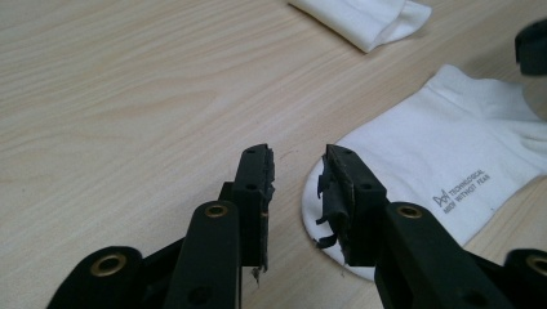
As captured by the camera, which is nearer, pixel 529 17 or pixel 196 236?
pixel 196 236

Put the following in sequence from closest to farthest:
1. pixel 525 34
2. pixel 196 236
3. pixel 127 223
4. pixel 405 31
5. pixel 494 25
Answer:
pixel 196 236 → pixel 127 223 → pixel 525 34 → pixel 405 31 → pixel 494 25

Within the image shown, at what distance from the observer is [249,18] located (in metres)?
0.212

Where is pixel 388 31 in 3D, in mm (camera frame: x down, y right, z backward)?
(-95, 89, -215)

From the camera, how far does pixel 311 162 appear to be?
155 mm

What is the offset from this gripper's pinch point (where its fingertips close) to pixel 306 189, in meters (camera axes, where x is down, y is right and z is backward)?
(0.011, 0.007, -0.032)

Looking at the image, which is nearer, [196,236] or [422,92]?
[196,236]

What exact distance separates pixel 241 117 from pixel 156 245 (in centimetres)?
8.1

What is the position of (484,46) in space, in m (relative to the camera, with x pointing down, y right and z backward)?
(-0.089, 0.174, -0.229)

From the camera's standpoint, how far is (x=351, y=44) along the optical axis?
211 millimetres

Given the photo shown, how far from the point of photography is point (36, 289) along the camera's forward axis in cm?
11.2

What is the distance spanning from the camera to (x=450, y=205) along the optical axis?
0.495 feet

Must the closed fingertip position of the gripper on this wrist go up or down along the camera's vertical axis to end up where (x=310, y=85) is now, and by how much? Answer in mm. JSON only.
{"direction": "up", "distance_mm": 53}

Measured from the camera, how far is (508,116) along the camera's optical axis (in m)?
0.191

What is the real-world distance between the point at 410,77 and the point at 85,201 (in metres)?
0.213

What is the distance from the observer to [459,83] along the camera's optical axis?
0.653ft

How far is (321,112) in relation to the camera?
0.174 meters

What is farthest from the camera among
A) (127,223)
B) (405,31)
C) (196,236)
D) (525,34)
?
(405,31)

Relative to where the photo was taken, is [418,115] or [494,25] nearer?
[418,115]

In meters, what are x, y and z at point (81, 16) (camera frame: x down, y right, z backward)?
(-0.097, -0.133, -0.193)

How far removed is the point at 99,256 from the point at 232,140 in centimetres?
10.1

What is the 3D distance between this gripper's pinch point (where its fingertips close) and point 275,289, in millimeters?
52

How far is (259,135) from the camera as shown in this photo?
0.160 metres

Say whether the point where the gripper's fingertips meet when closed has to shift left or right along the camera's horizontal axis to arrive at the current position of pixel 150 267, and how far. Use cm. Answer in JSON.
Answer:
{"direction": "left", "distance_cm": 3.8}

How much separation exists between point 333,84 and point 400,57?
6.6 cm

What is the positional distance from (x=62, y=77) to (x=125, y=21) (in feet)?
0.200

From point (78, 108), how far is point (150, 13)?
3.64 inches
